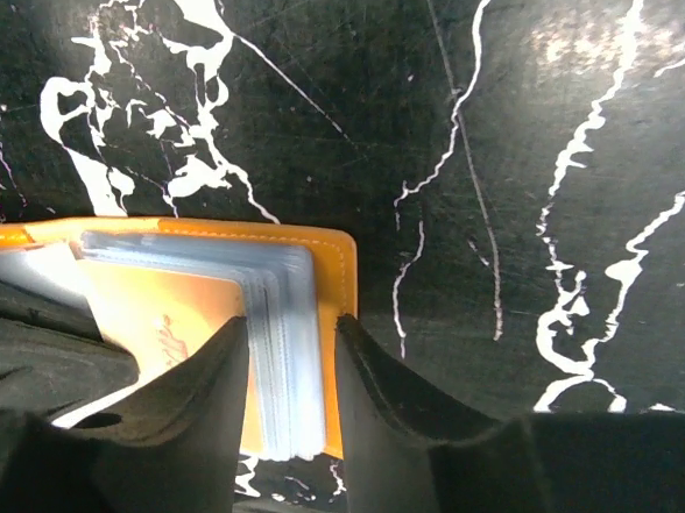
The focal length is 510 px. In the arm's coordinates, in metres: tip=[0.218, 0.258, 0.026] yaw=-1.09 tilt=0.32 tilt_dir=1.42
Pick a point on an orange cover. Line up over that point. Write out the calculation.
Orange cover: pixel (331, 248)
Going straight down, the gripper lands at: (290, 324)
Gap right in the picture ≈ 0.009 m
Gap up in the picture ≈ 0.024 m
Picture right, in the arm's axes = (cos(yaw), sin(yaw)) = (cos(-1.09), sin(-1.09)) = (0.462, -0.887)
Picture up, in the arm's axes = (-sin(yaw), cos(yaw)) = (0.887, 0.462)
Move = gap right * picture right + gap up * picture up = 0.009 * (0.462, -0.887) + 0.024 * (0.887, 0.462) = (0.025, 0.003) m
Target = tip + move = (0.218, 0.258) + (0.025, 0.003) = (0.243, 0.261) m
Distance to move = sqrt(0.025^2 + 0.003^2) = 0.025 m
Lined up before moving (within 0.02 m)? 0.025 >= 0.02, so no
